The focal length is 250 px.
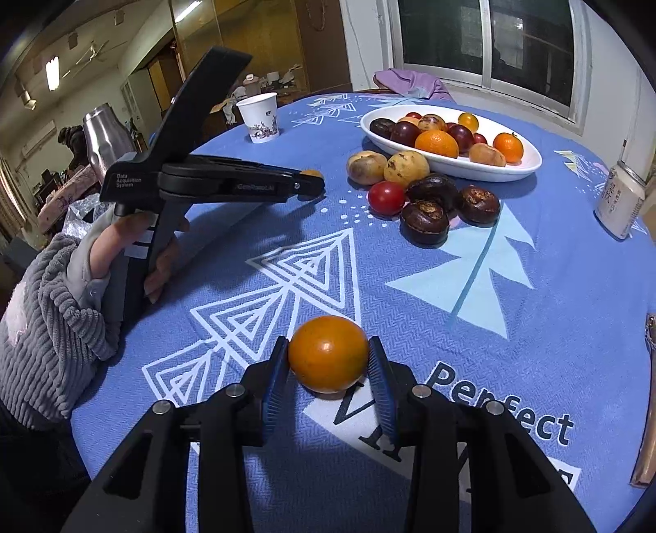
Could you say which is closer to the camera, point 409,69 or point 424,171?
point 424,171

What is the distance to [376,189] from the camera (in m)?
0.200

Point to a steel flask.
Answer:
[105,139]

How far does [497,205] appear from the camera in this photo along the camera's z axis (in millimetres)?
182

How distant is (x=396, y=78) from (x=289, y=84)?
2.098 ft

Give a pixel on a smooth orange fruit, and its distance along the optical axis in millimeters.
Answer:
(328, 353), 102 millimeters

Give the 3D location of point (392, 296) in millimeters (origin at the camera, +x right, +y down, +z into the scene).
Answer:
(41, 11, 160)

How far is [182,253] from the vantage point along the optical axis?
0.218m

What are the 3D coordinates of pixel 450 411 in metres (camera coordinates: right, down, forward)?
(0.037, 0.040, 0.064)

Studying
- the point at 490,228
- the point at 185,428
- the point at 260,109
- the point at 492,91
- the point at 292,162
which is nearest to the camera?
the point at 185,428

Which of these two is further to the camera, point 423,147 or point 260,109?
point 260,109

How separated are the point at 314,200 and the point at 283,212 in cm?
3.3

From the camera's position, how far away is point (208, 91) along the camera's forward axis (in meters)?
0.103

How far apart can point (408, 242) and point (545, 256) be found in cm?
13.2

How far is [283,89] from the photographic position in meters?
1.122

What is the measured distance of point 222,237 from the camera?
225mm

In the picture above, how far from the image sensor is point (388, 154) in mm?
285

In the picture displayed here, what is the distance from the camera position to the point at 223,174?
12.4cm
